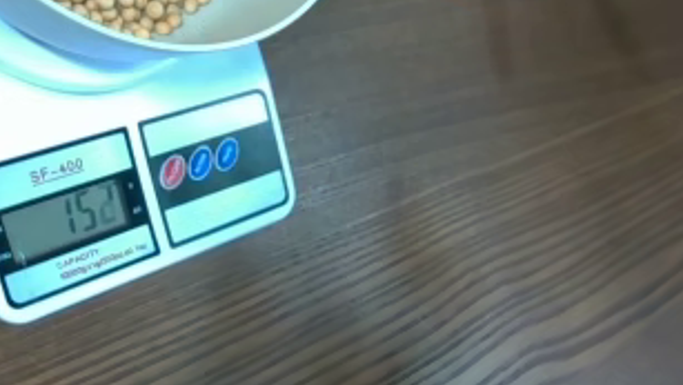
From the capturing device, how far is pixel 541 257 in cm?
48.4

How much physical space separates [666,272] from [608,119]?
4.82 inches

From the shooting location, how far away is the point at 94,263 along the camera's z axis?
0.278m

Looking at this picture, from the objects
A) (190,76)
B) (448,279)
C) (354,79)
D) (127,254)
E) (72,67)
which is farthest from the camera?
(448,279)

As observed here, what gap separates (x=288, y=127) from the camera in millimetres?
368

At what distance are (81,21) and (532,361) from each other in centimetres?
36.2

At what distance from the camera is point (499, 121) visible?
18.62 inches

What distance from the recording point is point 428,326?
1.356ft

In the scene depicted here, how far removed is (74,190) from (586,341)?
361mm

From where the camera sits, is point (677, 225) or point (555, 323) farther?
point (677, 225)

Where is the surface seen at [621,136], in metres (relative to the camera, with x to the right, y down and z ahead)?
(0.194, -0.039, 0.556)

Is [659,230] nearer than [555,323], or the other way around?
[555,323]

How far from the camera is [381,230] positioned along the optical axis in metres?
0.400

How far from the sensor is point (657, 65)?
599 mm

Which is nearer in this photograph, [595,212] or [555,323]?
[555,323]

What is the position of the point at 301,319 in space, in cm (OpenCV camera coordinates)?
(-2.1, 6.3, 35.9)

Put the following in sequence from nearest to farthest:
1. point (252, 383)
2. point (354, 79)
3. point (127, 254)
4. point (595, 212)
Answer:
point (127, 254) → point (252, 383) → point (354, 79) → point (595, 212)

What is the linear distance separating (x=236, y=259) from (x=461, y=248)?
0.502 ft

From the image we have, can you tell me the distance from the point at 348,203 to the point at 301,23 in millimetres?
97

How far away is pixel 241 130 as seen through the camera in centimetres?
32.6

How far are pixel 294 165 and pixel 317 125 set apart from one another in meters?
0.027

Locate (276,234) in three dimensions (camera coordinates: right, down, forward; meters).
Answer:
(-0.033, 0.021, 0.356)

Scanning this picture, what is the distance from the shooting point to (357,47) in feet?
1.329
